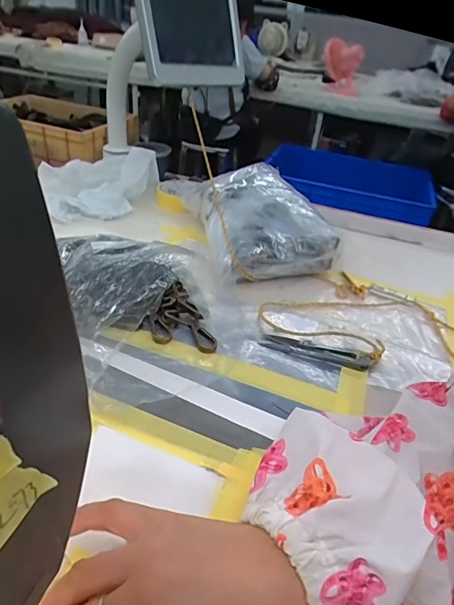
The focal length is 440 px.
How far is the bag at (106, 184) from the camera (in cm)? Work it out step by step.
Opposite edges: (44, 197), (159, 177)
Real span across the view ~ 18.0 cm
Span in pixels = sqrt((159 - 44)**2 + (197 - 177)**2) = 117 px
Distance = focal length * real span / span in pixels = 440 * 18.0 / 117 = 67.7 cm
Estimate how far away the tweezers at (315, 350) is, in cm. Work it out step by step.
Opposite edges: (259, 341), (374, 364)
Real span across the view ~ 11.2 cm
Span in pixels = sqrt((374 - 259)**2 + (364 - 341)**2) = 117 px
Distance = focal length * real span / span in pixels = 440 * 11.2 / 117 = 42.1 cm
